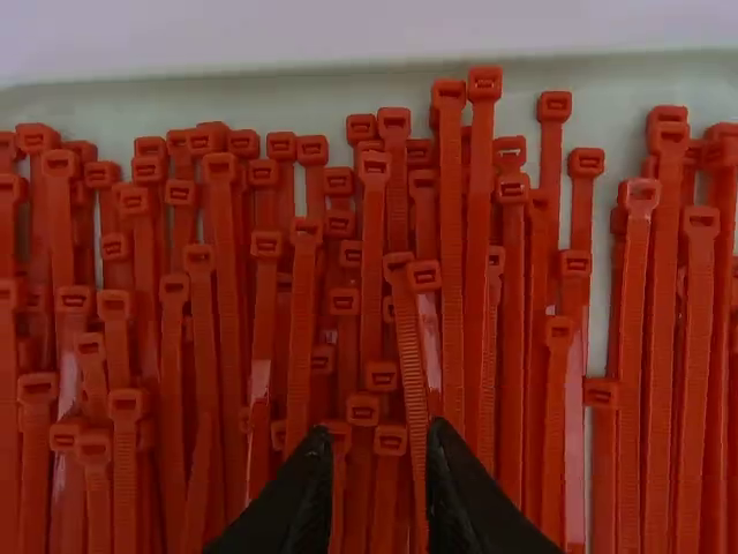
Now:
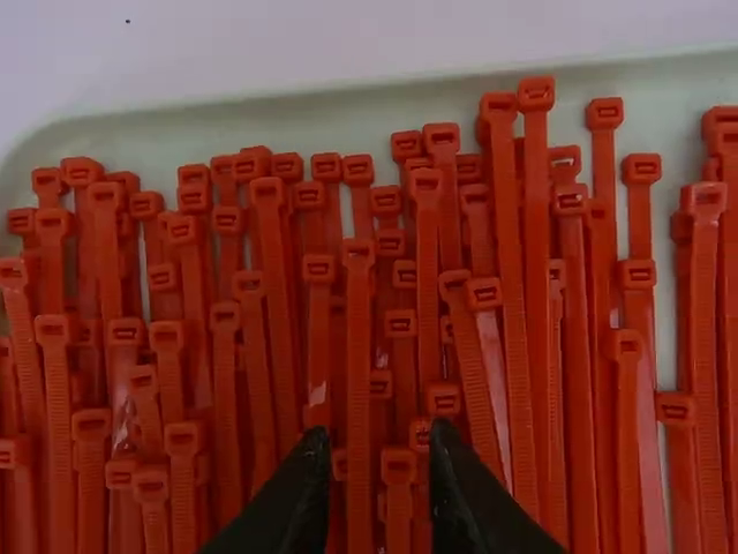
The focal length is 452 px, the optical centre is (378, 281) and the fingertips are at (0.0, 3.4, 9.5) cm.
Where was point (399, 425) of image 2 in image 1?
[339, 400]
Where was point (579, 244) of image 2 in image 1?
[520, 232]
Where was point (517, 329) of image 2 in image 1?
[454, 311]
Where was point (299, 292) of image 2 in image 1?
[248, 267]
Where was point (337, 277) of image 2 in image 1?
[284, 254]
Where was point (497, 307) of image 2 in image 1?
[436, 289]
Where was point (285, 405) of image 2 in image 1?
[230, 377]
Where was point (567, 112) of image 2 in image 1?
[520, 103]
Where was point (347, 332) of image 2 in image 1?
[291, 309]
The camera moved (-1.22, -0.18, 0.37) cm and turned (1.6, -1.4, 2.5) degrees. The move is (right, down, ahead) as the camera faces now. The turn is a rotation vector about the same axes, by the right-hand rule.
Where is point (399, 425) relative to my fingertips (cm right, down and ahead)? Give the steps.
Same point in image 1: (339, 400)
Lens distortion: small
Corrected for the turn = (339, 400) rotated by (-1.6, 1.4, -2.5) degrees = (355, 415)
Disparity in x = 355 - 399 = -44 px
Pixels from centre = 355 - 378 = -23 px
Depth = (focal length * move right - pixels from centre * move ahead) / disparity = (452 * (-1.22) - (-23) * 0.37) / (-44) = (-551.44 - (-8.51)) / (-44) = -542.93 / (-44) = 12.3 cm
Right of the camera = (x - centre x) * depth / focal length = (399 - 378) * 12.3 / 452 = 0.6 cm
Down from the camera = (y - centre y) * depth / focal length = (425 - 281) * 12.3 / 452 = 3.9 cm
Offset = (right, down, depth) - fingertips = (0.6, 3.9, 12.3) - (0.0, 3.4, 9.5) = (0.6, 0.5, 2.8) cm
Between the fingers? no
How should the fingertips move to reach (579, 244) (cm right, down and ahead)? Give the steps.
Same point in image 1: (520, 232)
Lens distortion: small
Corrected for the turn = (520, 232) rotated by (-1.6, 1.4, -2.5) degrees = (530, 238)
Disparity in x = 530 - 579 = -49 px
Pixels from centre = 530 - 378 = 152 px
Depth = (focal length * move right - pixels from centre * move ahead) / disparity = (452 * (-1.22) - 152 * 0.37) / (-49) = (-551.44 - 56.24) / (-49) = -607.68 / (-49) = 12.4 cm
Right of the camera = (x - centre x) * depth / focal length = (579 - 378) * 12.4 / 452 = 5.5 cm
Down from the camera = (y - centre y) * depth / focal length = (244 - 281) * 12.4 / 452 = -1.0 cm
Offset = (right, down, depth) - fingertips = (5.5, -1.0, 12.4) - (0.0, 3.4, 9.5) = (5.5, -4.4, 2.9) cm
Between the fingers? no
